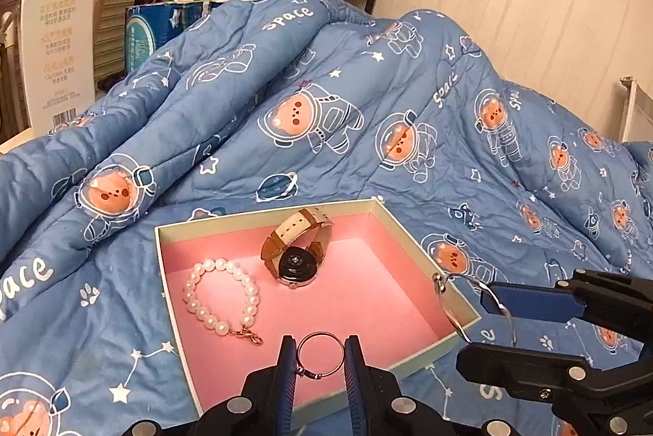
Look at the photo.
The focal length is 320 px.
Is the tan-strapped watch narrow enough to grasp if the fingers open to 9 centimetres?
1. Yes
2. No
Answer:
1.
Toward the blue package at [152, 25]: must the tan-strapped watch shift left or right in the frame?
1. left
2. right
Answer:
1.
To place the pink-lined box at [371, 289] at the blue package, which direction across the image would it travel, left or right?
1. right
2. left
Answer:
2.
To be placed on the pink-lined box at [371, 289], does the blue package have to go down or up in the frame?
1. down
2. up
Answer:
1.
Which way, up or down in the image, would the tan-strapped watch have to slide to end up at the blue package?
1. up
2. down
Answer:
1.
